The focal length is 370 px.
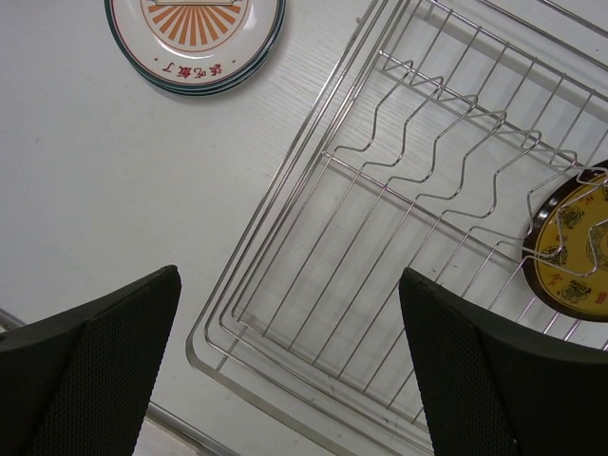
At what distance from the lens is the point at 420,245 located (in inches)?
15.30

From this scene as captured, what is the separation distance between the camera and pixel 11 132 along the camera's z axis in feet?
1.376

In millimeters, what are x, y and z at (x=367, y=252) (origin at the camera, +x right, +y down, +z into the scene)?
(66, 20, 395)

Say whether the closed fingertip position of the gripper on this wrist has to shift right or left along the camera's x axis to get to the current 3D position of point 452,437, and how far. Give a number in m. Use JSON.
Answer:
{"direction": "right", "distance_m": 0.045}

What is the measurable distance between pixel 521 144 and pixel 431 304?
1.086ft

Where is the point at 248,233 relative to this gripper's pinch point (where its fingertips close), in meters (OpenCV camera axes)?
(-0.054, -0.017, 0.256)

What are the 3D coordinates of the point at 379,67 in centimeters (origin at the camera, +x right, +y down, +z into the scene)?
(7.6, -16.8, 37.6)

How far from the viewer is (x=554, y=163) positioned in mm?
367

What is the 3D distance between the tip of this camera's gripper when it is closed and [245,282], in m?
0.271

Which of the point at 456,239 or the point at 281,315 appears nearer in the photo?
the point at 456,239

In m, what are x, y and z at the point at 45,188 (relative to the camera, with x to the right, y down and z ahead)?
(-0.298, -0.052, 0.422)

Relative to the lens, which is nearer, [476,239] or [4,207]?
[476,239]

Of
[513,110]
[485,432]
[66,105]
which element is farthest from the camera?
[66,105]

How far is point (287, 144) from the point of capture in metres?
0.392

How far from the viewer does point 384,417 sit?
16.13 inches

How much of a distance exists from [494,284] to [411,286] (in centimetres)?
30.0

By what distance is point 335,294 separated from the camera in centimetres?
40.2

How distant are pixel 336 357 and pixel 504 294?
19.0cm

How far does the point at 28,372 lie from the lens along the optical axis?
0.068 metres

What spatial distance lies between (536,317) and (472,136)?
200 mm

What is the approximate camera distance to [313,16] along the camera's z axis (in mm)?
377

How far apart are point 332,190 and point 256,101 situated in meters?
0.123

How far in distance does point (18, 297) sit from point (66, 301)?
6.2 cm

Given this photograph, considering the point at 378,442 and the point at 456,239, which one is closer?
the point at 456,239

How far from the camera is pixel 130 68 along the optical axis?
0.400 m

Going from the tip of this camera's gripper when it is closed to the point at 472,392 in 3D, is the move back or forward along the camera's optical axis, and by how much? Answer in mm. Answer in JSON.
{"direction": "back", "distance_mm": 65}

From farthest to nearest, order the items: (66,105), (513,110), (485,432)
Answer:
(66,105) > (513,110) > (485,432)
